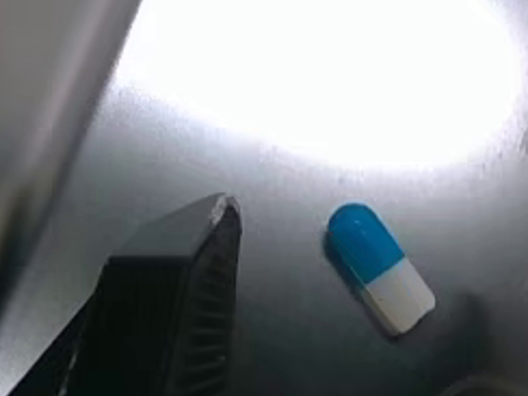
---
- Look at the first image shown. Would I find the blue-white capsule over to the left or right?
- Right.
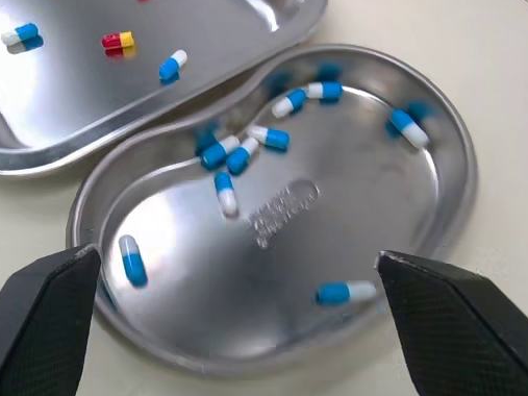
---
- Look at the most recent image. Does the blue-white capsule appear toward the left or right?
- Left.
